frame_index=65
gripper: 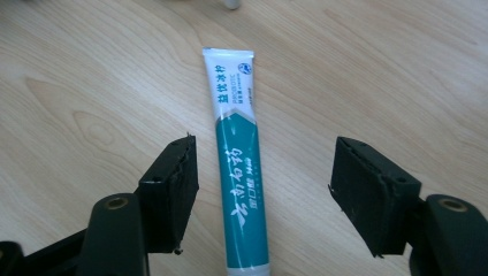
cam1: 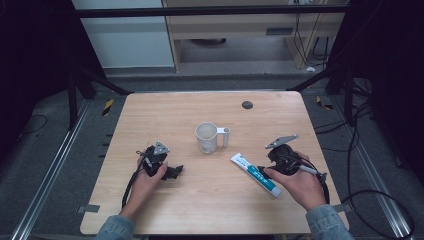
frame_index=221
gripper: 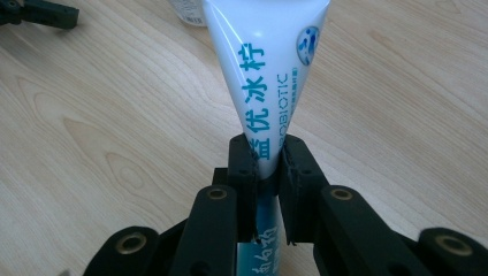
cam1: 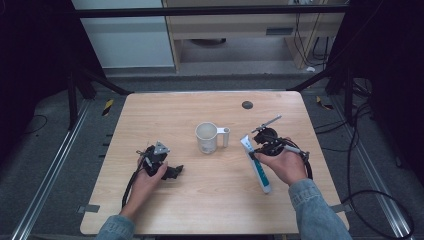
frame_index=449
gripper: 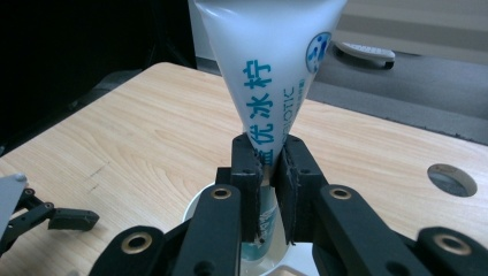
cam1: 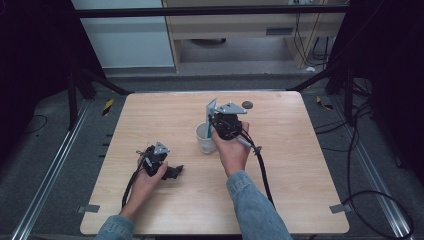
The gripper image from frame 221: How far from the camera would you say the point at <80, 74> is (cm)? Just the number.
23.7
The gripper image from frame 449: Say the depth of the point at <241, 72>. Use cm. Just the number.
6.4
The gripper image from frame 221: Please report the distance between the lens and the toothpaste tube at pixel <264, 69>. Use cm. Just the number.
6.5
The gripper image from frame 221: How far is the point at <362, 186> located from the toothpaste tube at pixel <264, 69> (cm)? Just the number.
16.3
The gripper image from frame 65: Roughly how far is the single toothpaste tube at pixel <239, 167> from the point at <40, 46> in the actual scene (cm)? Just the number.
21.7
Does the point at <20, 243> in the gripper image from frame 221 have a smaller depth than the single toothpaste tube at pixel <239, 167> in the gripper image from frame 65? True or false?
false
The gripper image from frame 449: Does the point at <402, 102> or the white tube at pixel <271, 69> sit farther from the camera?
point at <402, 102>
